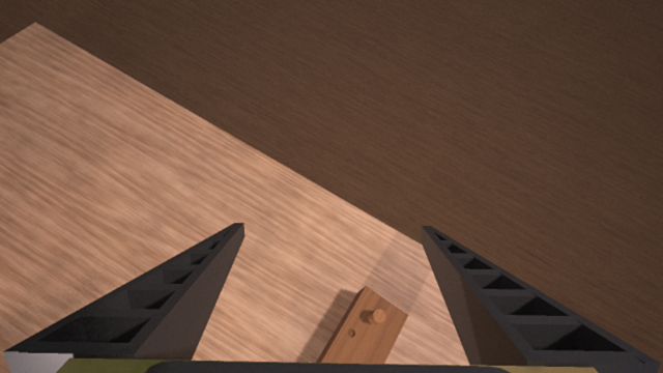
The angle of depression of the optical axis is 63 deg.
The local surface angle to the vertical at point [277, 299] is 90 deg.
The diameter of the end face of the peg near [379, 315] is 1.3 cm.
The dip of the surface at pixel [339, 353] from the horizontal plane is 0 deg.
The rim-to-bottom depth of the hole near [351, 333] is 0.3 cm.
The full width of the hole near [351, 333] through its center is 0.8 cm.
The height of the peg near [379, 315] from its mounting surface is 2.1 cm.
